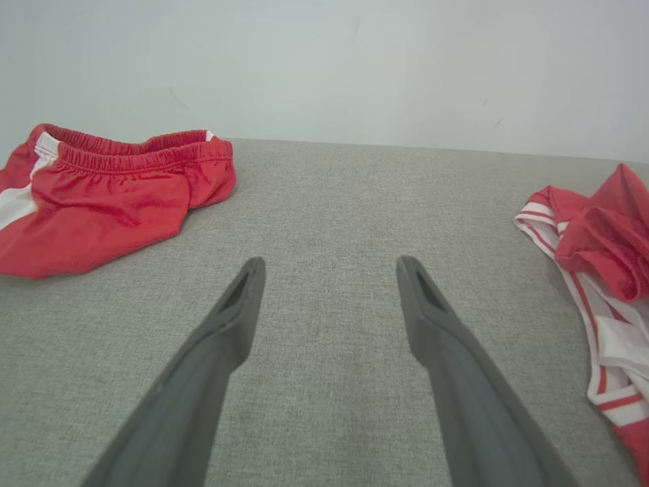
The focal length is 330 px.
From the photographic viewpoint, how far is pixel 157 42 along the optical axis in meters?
0.558

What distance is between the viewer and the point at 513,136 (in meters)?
0.599

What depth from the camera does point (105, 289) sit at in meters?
0.221

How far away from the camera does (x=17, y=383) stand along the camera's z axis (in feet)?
0.561

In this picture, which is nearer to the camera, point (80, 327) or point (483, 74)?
point (80, 327)

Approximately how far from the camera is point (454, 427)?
64mm

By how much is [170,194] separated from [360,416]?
0.741 ft

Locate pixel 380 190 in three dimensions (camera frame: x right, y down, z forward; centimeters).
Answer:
(5.5, -5.2, 31.9)

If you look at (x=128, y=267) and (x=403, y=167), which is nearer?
(x=128, y=267)

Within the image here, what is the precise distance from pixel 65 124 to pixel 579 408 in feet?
2.870

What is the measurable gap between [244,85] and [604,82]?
0.623 m

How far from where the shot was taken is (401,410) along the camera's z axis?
163 millimetres

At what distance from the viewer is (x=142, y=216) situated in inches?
10.28

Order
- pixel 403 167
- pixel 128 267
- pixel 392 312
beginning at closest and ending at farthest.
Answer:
1. pixel 392 312
2. pixel 128 267
3. pixel 403 167

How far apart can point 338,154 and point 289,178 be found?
0.306 ft

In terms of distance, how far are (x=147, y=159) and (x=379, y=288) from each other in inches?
9.04

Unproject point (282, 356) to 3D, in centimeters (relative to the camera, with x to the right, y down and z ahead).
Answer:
(-2.4, 6.5, 18.4)

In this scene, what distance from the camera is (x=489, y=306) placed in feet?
0.680

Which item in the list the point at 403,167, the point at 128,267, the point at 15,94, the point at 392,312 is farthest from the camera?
the point at 15,94

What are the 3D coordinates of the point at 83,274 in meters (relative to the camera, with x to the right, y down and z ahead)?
(-0.174, 0.022, 0.230)

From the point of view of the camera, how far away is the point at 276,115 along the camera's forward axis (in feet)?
2.001

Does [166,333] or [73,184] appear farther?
[73,184]

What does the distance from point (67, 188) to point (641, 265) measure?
15.83 inches
